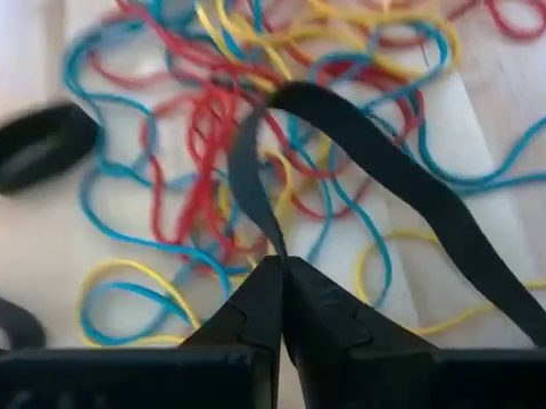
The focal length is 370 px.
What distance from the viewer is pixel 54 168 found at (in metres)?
0.152

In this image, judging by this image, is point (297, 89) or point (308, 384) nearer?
point (308, 384)

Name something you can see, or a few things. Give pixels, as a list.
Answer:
- black band [408, 180]

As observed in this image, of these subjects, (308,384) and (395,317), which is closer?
(308,384)

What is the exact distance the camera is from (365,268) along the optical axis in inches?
5.58

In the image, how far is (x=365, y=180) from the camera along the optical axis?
15.1cm

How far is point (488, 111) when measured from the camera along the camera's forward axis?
159mm

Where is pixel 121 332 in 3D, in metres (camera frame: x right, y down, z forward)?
(-0.059, 0.049, 0.137)

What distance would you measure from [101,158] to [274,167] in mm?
76

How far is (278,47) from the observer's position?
0.167m

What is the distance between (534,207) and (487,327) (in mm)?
51

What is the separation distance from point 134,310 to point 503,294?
137mm

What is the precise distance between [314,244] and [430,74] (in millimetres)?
90

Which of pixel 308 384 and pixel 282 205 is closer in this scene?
pixel 308 384

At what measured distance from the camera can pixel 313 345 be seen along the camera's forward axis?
76 mm

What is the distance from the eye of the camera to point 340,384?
0.061m

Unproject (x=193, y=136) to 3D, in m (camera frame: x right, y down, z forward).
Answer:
(-0.035, -0.030, 0.159)

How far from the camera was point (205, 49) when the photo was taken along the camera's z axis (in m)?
0.170
